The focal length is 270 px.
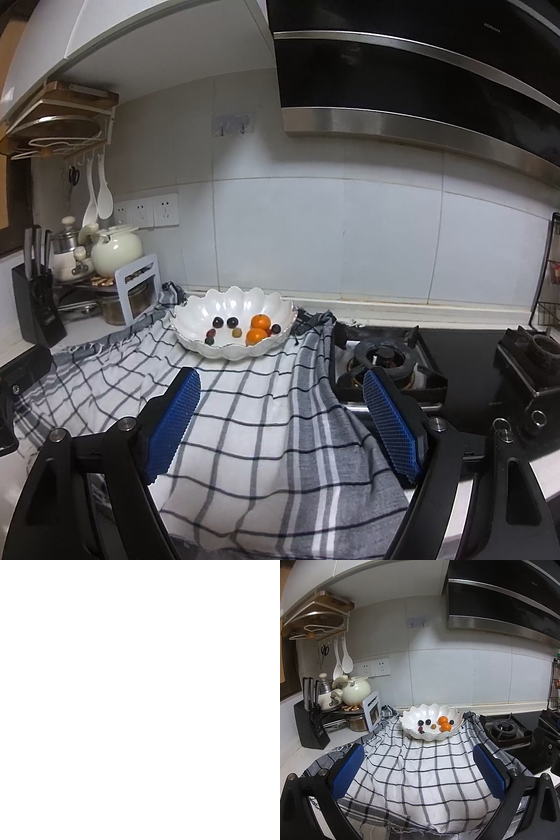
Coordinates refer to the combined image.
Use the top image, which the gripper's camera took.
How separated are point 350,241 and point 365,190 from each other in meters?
0.137

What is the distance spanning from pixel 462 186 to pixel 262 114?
1.769 ft

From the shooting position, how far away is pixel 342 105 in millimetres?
432

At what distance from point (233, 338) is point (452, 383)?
48.2 centimetres

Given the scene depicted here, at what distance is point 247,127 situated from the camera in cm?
58.8

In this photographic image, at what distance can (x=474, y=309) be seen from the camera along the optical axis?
0.617 m

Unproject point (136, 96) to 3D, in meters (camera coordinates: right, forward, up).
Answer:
(-0.426, 0.568, 0.557)

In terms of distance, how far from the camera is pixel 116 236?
1.951 ft

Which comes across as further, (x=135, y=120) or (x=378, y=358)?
(x=135, y=120)

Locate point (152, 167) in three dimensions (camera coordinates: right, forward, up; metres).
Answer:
(-0.365, 0.655, 0.330)

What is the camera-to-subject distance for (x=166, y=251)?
2.419 ft

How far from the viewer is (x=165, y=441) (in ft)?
0.241

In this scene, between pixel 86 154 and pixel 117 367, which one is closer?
pixel 117 367

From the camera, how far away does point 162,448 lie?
2.77 inches

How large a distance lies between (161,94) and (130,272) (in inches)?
20.59

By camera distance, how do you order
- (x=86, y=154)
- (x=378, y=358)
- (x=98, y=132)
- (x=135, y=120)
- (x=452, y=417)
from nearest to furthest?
(x=452, y=417) < (x=378, y=358) < (x=98, y=132) < (x=86, y=154) < (x=135, y=120)

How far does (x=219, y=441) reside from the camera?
32.5cm
